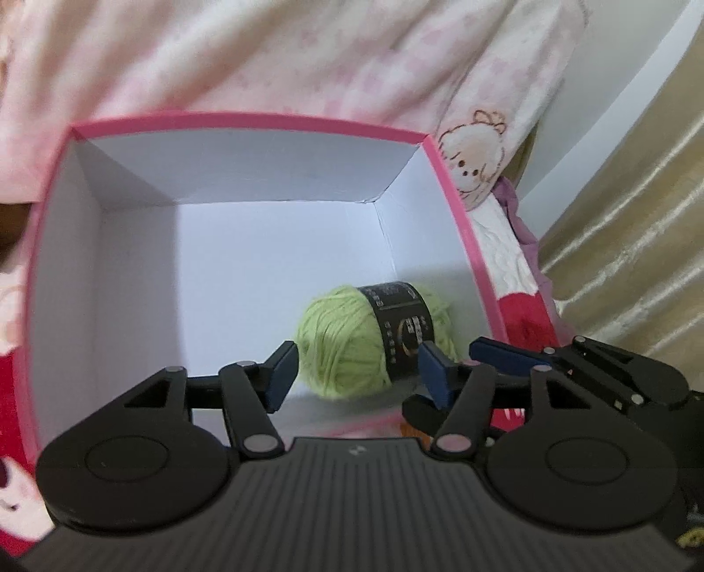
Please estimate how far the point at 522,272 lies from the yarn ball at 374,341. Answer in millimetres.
272
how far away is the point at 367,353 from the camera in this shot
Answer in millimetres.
208
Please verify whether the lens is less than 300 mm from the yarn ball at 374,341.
yep
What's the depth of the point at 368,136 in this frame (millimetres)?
246
